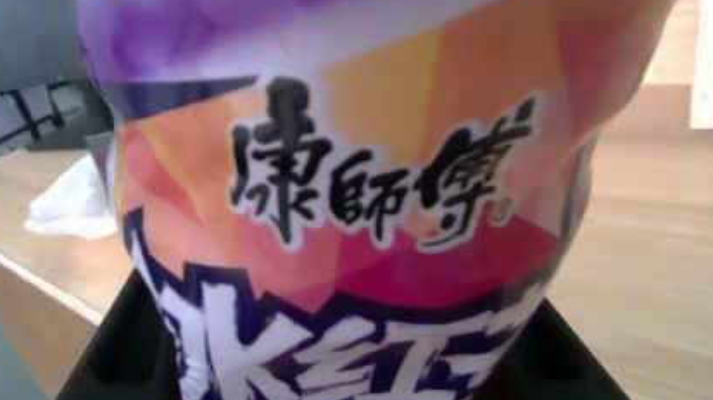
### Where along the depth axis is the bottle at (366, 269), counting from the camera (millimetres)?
About 61 mm.

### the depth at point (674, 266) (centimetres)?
About 35.0 cm.

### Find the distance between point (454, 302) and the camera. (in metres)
About 0.066 m.

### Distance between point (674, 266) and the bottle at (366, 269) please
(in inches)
About 13.4 in.

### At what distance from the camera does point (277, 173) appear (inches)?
About 2.2 in.

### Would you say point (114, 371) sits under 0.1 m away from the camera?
Yes.

